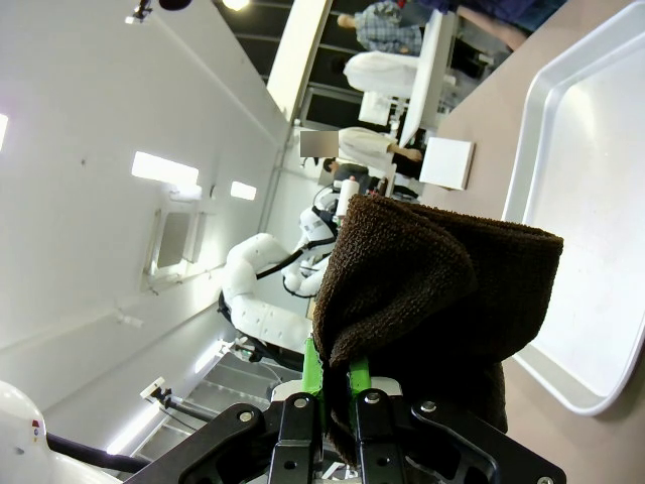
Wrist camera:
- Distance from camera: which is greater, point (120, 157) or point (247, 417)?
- Point (120, 157) is the more distant one.
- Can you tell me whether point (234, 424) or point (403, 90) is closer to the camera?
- Point (234, 424) is closer to the camera.
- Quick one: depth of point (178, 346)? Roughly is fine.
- 3814 mm.
